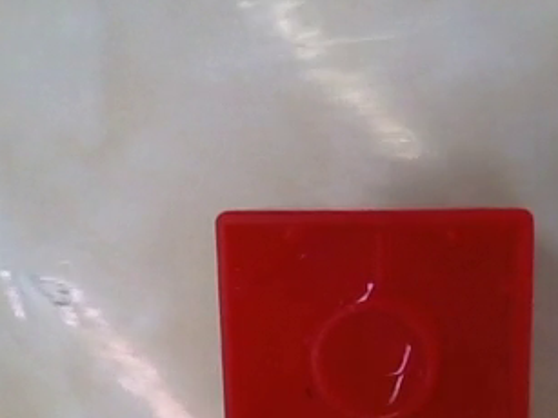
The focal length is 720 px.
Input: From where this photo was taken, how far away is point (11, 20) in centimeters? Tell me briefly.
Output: 12.5 centimeters.
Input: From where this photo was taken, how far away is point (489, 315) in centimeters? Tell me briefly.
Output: 6.9 centimeters.
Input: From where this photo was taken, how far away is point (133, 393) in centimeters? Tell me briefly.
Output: 12.0 centimeters.
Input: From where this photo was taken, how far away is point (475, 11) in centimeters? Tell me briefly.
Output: 10.4 centimeters.
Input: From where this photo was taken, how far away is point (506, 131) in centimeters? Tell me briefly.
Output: 10.3 centimeters.
